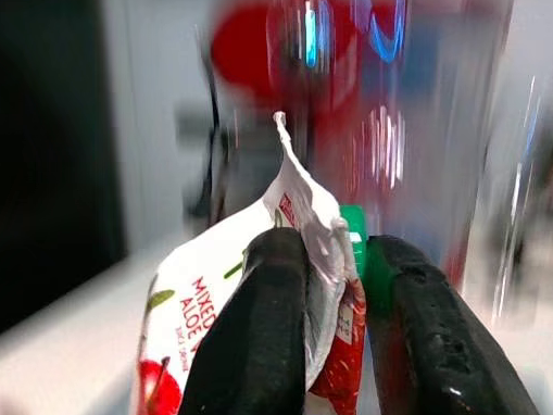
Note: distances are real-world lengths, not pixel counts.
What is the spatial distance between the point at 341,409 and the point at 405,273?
0.037m

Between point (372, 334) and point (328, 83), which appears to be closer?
point (372, 334)

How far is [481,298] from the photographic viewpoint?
0.439 m

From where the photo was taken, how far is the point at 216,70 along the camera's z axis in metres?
0.384

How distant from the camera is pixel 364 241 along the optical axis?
0.294ft

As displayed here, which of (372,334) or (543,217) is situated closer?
(372,334)

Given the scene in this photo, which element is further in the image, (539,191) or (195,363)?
(539,191)

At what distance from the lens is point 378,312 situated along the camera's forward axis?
7.8cm

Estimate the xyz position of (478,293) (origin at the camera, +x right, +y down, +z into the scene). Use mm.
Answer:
(209, 89, 445)

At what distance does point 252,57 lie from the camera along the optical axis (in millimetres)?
364

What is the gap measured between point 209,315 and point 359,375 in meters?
0.056

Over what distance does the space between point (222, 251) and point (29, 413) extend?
0.748ft

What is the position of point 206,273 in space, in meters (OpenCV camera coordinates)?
(-0.022, 0.021, 0.141)

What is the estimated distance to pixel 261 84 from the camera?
0.365m

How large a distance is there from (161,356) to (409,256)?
0.256 ft

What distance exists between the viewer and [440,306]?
0.215ft

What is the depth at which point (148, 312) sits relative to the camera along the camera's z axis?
5.29 inches
